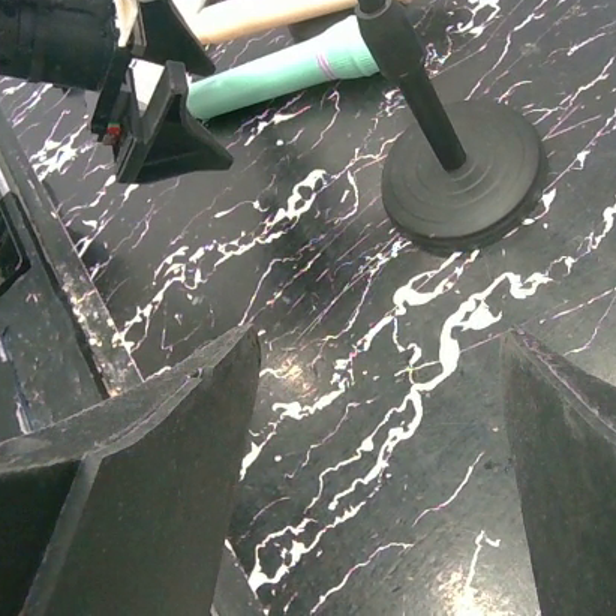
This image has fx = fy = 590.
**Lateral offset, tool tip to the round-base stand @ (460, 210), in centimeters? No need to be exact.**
Right by 5 cm.

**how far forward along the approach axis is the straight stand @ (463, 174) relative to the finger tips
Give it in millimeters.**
About 199 mm.

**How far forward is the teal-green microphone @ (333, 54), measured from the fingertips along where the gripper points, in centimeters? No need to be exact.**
About 33 cm.

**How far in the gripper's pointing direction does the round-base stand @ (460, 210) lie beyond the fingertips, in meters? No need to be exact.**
About 0.18 m.

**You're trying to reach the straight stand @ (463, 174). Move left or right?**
Right.

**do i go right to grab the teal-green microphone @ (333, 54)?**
No.

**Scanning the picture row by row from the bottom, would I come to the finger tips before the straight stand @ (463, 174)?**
Yes.

